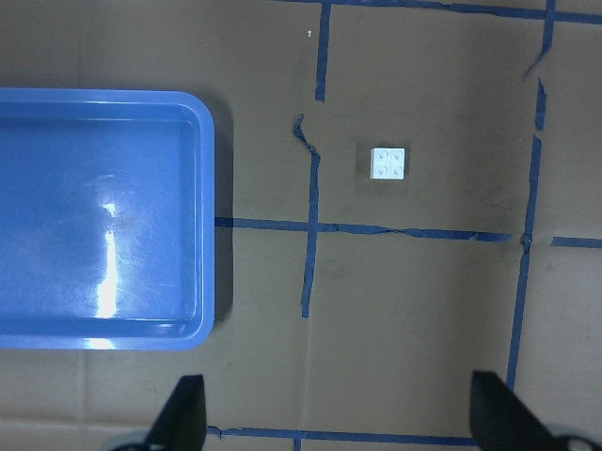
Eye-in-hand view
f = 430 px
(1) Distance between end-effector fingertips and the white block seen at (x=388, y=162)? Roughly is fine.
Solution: Estimated at 33 cm.
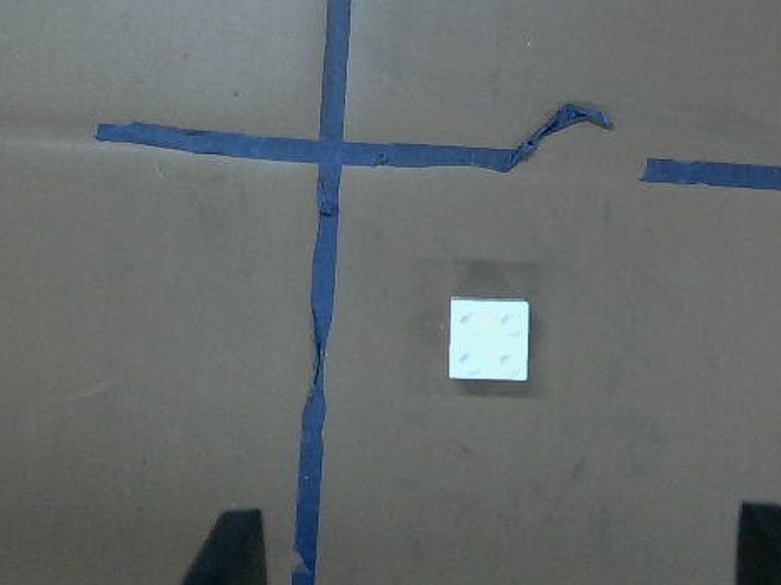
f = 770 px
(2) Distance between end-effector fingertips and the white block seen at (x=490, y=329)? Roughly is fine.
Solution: Estimated at 16 cm.
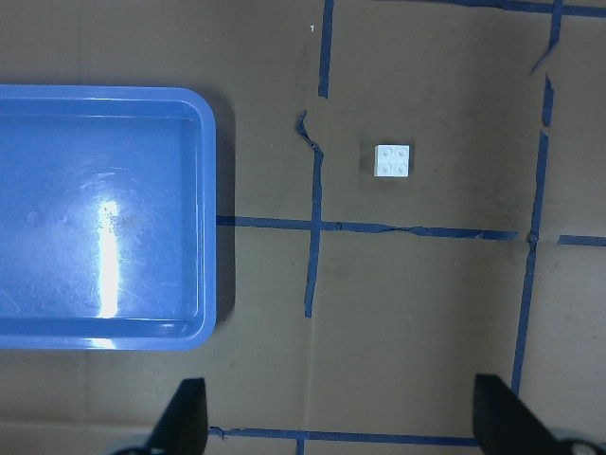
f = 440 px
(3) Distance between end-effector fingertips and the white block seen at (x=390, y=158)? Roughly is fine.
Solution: Estimated at 32 cm.
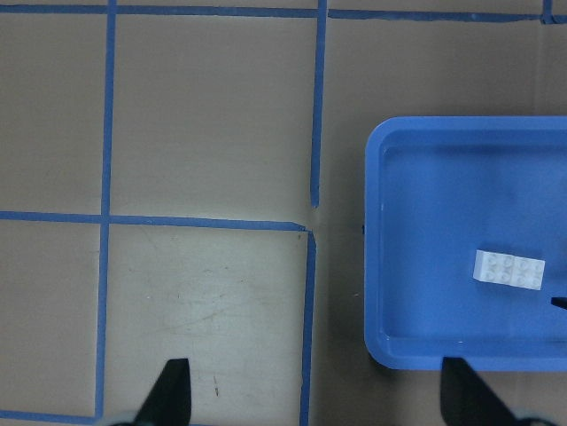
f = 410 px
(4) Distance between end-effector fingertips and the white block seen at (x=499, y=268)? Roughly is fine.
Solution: Estimated at 35 cm.
